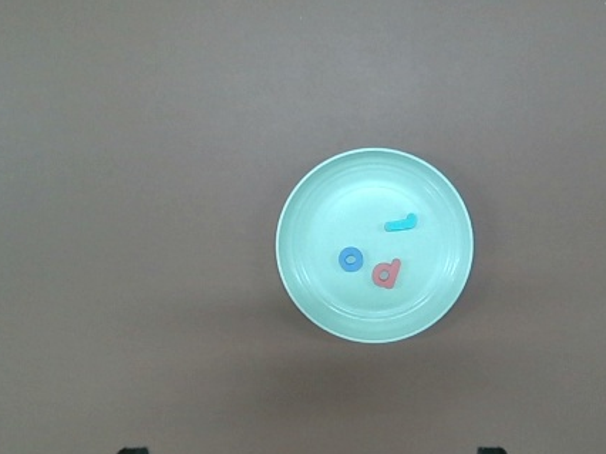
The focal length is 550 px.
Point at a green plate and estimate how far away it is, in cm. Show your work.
Location: (376, 227)
Edges: (276, 245), (472, 245)
Size in pixels = 472 - 276 = 196 px
Physical size: about 19.7 cm
Depth = focal length * physical size / size in pixels = 550 * 19.7 / 196 = 55.3 cm
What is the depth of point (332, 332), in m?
0.566
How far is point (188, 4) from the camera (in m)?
0.546
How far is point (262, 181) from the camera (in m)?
0.571
